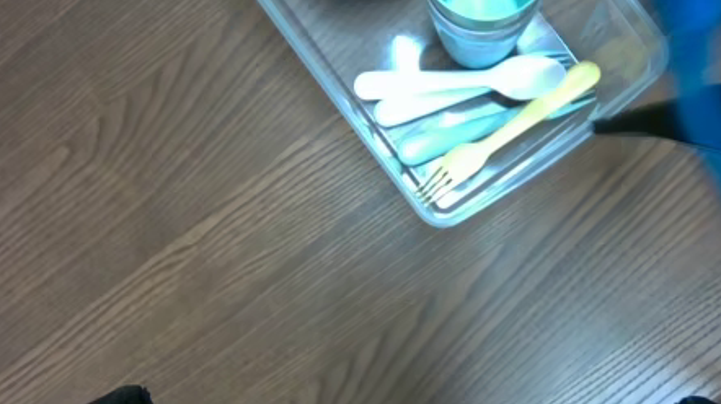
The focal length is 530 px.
What depth does the camera see the spot at [364, 267] at? A rough figure will do. Answer in a sentence.
It's 17 inches away.
From the camera's point of view, is the spot at [380, 292] more than 40 inches away?
no
Depth estimate for the spot at [46, 300], please. A rough figure will do. Tell me briefly.
18 inches, roughly.
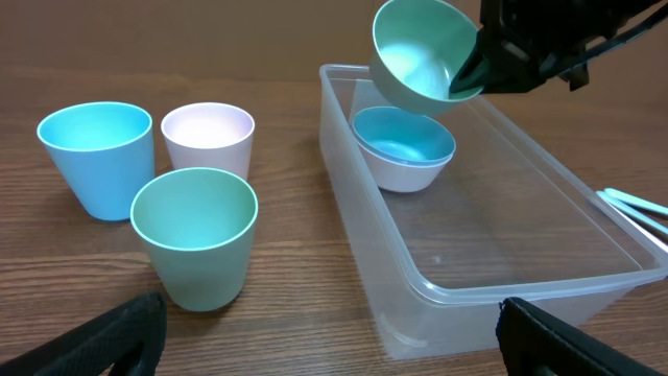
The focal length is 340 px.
What depth does the camera see the spot at [524, 96] at? A rough figure will do. Answer in a sentence.
It's 28 inches away.
From the camera's point of view, is the spot at [231, 50] more than 50 inches away?
no
Depth estimate for the spot at [435, 269], please. A rough figure will do. Tell me briefly.
12 inches, roughly.
